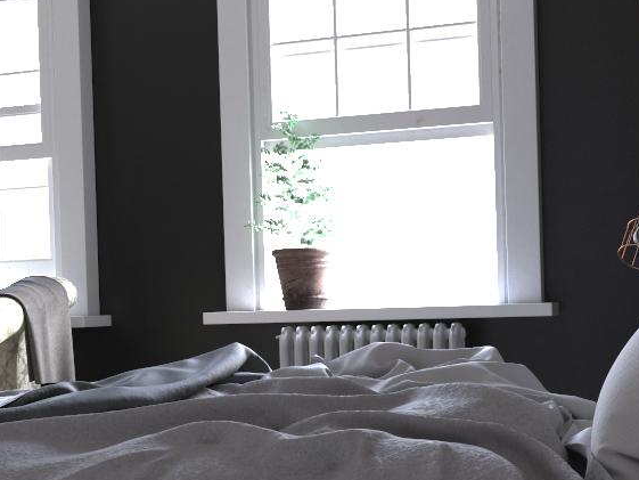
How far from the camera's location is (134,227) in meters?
6.34

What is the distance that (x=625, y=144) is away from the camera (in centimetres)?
535

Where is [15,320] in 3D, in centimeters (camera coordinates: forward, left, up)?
(493, 146, -39)

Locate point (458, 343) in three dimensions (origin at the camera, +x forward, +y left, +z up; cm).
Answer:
(530, -74, -55)

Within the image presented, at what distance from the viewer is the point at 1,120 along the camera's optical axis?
6.62 metres

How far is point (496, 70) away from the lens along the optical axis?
550cm

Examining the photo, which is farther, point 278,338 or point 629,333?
point 278,338

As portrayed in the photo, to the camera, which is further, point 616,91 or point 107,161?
point 107,161

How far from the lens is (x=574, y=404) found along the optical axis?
241 cm

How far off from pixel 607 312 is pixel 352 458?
397cm

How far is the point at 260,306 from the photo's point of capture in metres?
5.91

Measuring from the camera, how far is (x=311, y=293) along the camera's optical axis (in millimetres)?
5629

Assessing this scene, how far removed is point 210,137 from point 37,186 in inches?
48.0

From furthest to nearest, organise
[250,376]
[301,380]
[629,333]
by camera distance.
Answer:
[629,333]
[250,376]
[301,380]

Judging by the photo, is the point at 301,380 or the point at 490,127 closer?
the point at 301,380

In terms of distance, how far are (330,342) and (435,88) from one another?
1520 mm

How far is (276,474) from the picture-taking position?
66.4 inches

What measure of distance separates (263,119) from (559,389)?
7.51 ft

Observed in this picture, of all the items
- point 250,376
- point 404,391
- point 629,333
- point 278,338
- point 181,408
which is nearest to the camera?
point 181,408

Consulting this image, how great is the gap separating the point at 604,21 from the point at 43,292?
3.26 metres

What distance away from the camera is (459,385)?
84.3 inches

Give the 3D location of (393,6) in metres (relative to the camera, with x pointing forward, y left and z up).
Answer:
(5.75, -0.42, 1.30)

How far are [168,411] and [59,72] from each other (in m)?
4.68
